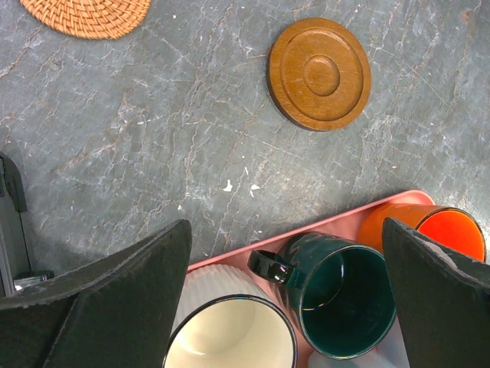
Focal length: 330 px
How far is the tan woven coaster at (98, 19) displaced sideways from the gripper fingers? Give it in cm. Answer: 14.9 cm to the left
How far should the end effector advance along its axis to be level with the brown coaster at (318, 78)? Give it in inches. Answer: about 8.3 in
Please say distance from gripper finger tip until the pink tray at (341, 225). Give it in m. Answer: about 0.201 m
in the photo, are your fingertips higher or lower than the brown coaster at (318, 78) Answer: lower
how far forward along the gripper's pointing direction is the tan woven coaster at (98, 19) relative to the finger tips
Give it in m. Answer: about 0.188 m
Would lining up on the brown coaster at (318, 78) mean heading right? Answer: yep
